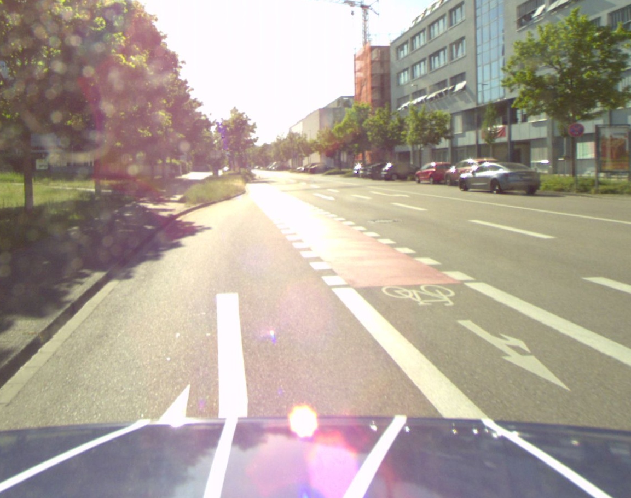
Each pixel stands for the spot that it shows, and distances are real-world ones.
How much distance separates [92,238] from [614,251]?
32.6 feet

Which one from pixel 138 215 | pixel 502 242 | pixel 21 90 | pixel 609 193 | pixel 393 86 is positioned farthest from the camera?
pixel 393 86

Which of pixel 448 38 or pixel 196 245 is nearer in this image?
pixel 196 245

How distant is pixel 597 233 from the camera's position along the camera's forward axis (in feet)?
38.2

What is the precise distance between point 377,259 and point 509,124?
39763 mm

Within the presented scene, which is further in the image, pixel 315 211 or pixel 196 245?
pixel 315 211

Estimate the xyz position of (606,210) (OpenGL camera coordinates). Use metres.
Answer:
(8.39, 1.28, -16.49)

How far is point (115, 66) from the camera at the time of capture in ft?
41.2

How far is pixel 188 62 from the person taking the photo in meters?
21.1

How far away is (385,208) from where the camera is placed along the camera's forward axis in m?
17.7

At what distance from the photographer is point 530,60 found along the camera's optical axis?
24209 millimetres

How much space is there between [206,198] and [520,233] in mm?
12360

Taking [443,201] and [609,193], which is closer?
[443,201]

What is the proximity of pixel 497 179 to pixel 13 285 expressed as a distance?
870 inches

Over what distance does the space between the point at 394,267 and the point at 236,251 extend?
3.19 meters

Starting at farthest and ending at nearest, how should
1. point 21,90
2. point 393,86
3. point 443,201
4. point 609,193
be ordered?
point 393,86 → point 609,193 → point 443,201 → point 21,90

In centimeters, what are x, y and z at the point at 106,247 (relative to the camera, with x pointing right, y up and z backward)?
(-417, 0, -942)

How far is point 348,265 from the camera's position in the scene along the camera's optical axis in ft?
27.4

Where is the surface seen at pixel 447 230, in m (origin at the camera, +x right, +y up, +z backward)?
(2.88, 0.49, -12.22)

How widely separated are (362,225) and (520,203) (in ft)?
27.4

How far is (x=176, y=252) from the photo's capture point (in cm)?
978

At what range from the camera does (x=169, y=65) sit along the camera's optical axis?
66.1 feet

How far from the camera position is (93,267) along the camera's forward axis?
25.1ft
